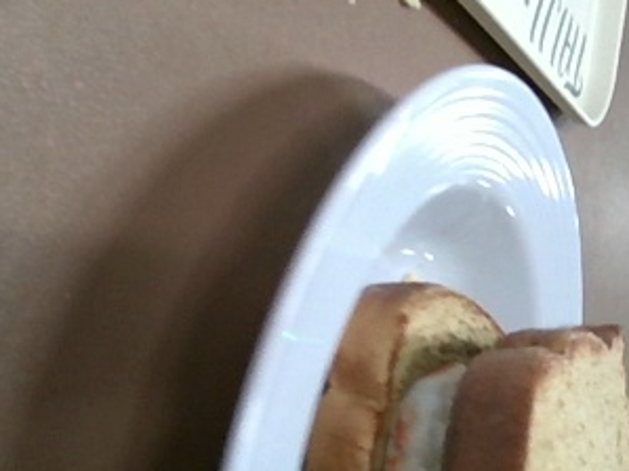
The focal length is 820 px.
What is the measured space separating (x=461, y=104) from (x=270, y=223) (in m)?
0.054

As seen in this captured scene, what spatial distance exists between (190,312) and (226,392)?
23mm

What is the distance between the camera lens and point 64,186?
5.59 inches

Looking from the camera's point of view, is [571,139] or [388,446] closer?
[388,446]

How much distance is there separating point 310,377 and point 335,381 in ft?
0.130

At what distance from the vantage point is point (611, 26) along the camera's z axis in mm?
393

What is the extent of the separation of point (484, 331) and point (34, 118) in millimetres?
155

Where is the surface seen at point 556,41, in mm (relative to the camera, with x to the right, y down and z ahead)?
(105, -84, 348)

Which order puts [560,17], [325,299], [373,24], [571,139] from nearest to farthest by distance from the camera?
[325,299] < [373,24] < [560,17] < [571,139]

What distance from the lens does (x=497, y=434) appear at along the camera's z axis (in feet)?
0.549

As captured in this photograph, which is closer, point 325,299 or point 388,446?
point 325,299

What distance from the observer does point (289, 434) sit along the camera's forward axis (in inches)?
6.06

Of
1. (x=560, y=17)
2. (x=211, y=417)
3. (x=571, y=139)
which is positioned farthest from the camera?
(x=571, y=139)

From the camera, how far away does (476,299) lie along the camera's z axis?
26.0 cm

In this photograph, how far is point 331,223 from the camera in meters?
0.153

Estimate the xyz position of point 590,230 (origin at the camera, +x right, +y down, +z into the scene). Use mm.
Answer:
(151, -3, 435)

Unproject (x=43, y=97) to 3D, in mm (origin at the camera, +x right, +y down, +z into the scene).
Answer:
(-44, -22, 137)

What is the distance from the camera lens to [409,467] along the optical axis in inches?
7.38

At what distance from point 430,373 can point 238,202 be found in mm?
71

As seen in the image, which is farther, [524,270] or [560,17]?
[560,17]

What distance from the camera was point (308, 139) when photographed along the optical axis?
201mm

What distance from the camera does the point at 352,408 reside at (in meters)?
0.191
